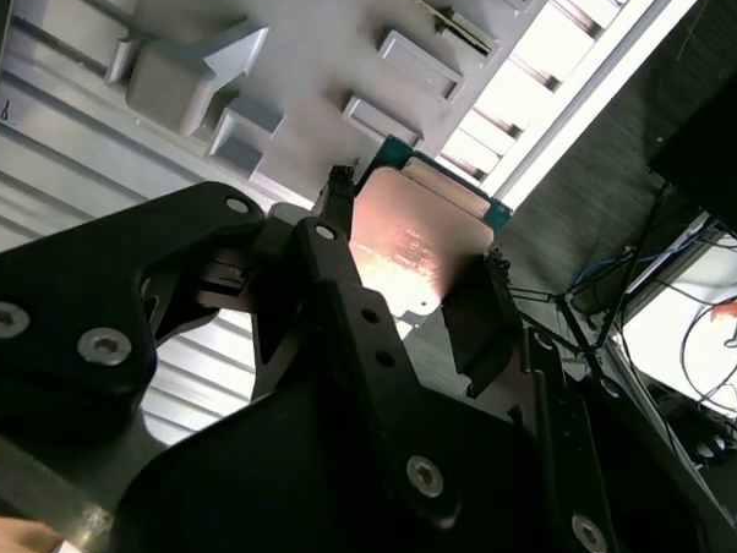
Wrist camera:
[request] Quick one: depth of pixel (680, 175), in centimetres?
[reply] 111.9 cm from the camera.
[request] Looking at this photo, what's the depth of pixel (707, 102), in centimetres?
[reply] Pixel (707, 102) sits about 113.7 cm away.
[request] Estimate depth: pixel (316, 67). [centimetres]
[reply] The depth is 32.2 cm.
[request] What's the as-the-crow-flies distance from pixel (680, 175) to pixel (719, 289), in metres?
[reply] My estimate is 0.372 m.
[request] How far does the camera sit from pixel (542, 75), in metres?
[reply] Close to 0.328 m.
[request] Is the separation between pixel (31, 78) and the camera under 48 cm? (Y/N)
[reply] Y
